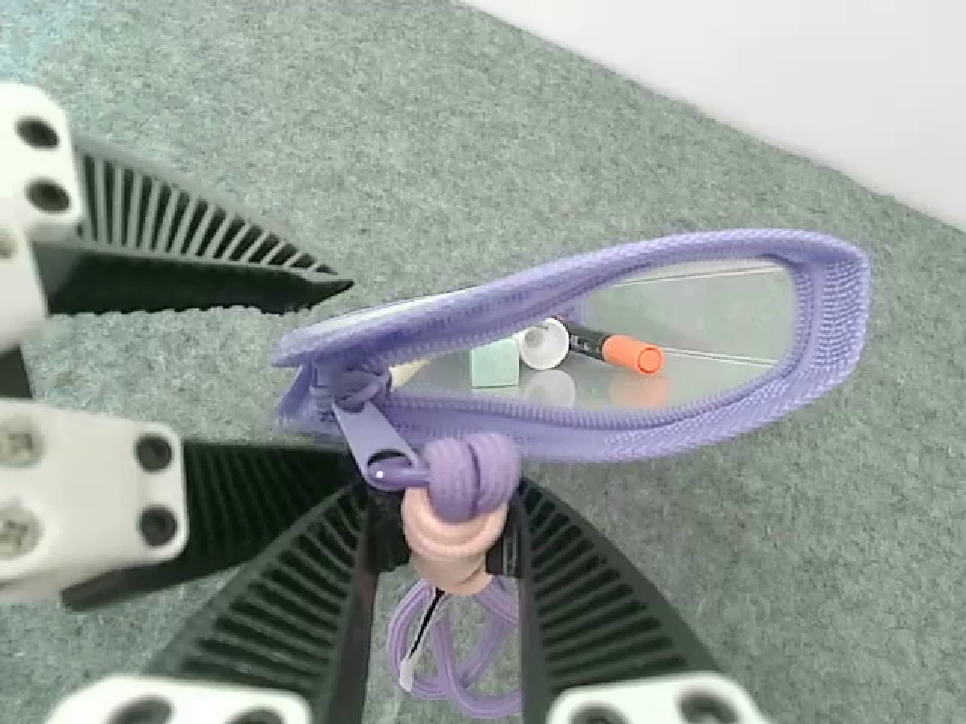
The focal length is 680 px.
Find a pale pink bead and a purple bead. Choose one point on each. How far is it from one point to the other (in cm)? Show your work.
Pale pink bead: pixel (449, 546), depth ≈ 11.7 cm
Purple bead: pixel (461, 466), depth ≈ 11.5 cm
Gap in the image plane ≈ 1.4 cm
Depth gap = 11.7 - 11.5 = 0.2 cm
Distance = sqrt(gap in the image plane^2 + depth gap^2) = sqrt(1.4^2 + 0.2^2) = 1.4 cm
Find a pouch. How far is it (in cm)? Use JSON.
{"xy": [710, 317], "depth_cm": 36.7}
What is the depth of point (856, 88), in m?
0.41
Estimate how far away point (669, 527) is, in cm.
30.8
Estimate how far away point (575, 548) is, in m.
0.10
